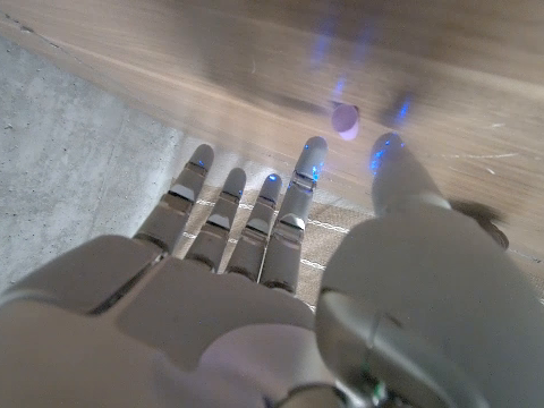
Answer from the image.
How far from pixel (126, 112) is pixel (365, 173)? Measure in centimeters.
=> 67.5 cm
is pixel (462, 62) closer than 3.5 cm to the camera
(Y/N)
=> N
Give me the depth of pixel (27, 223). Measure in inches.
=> 21.7 in
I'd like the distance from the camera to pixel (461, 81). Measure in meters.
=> 0.085 m
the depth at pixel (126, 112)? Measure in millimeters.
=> 685 mm
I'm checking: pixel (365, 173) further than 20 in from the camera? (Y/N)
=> N
